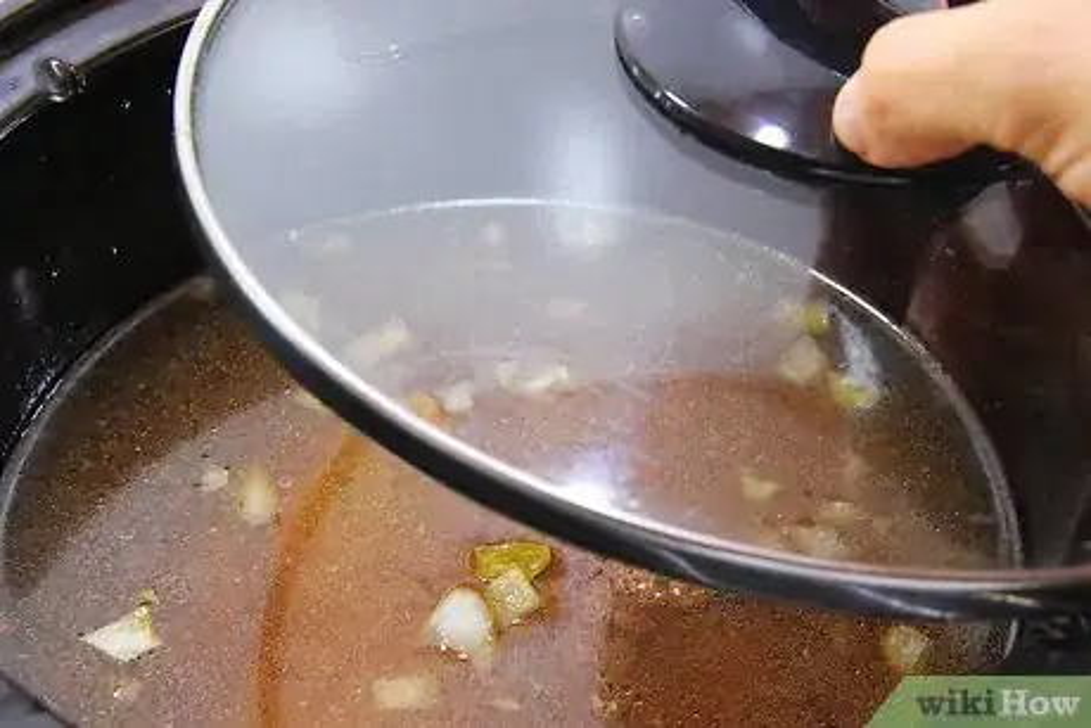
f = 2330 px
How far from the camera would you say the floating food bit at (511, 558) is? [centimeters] 54.6 cm
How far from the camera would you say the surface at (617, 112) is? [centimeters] 53.0 cm
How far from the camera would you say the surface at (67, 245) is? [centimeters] 59.1 cm
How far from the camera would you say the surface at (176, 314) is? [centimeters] 62.6 cm
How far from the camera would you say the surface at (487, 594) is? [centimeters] 54.3 cm
